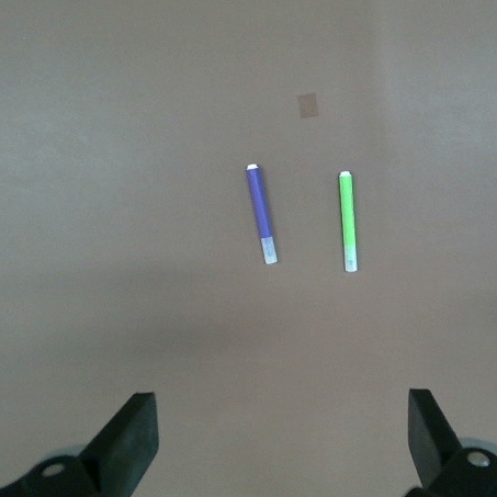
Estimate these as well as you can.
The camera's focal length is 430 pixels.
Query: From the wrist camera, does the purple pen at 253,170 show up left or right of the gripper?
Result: left
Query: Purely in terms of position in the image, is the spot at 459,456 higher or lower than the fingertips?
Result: lower
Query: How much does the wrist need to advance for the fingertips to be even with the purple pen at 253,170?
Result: approx. 40.2 centimetres
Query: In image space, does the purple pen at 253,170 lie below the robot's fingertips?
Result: no
